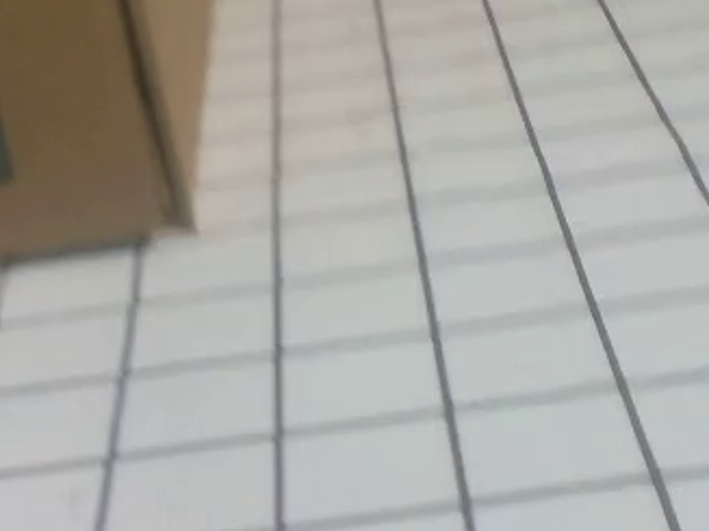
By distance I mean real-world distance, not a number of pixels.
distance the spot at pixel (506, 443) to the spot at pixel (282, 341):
0.084 m
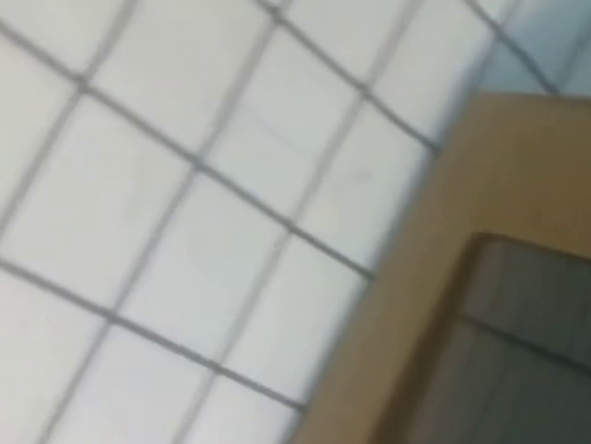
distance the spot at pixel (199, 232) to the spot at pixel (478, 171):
0.096 m
